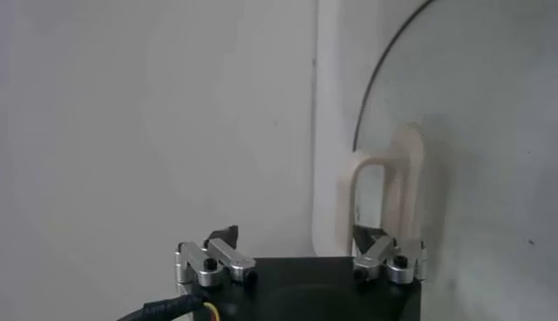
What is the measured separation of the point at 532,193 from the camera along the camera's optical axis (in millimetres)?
130

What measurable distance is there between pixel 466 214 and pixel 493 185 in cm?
2.5

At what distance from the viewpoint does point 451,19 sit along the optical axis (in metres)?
0.171

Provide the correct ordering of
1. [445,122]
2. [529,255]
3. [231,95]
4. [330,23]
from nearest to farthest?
1. [529,255]
2. [445,122]
3. [330,23]
4. [231,95]

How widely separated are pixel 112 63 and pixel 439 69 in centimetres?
47.3

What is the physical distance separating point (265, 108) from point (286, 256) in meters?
0.285

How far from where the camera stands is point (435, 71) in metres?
0.188

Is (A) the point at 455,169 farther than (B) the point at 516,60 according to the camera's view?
Yes

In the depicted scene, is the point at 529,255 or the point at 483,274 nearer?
the point at 529,255

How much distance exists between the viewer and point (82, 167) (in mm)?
481

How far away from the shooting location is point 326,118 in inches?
17.22

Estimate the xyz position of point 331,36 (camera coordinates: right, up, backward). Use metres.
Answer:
(0.071, 0.179, -0.404)

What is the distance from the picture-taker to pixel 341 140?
1.238 ft

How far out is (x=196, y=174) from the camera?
0.509 metres

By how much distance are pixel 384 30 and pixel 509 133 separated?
15.6 centimetres

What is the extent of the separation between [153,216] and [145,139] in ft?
0.460

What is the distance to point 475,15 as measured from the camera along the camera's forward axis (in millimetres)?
154

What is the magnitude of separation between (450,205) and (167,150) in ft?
1.445

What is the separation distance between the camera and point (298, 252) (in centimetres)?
56.2

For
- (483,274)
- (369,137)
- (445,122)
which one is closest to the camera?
(483,274)

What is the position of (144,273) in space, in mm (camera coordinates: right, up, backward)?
(-258, -207, -534)

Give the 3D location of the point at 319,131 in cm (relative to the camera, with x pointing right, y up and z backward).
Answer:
(6.3, 5.3, -47.8)

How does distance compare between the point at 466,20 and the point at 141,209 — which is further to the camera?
the point at 141,209
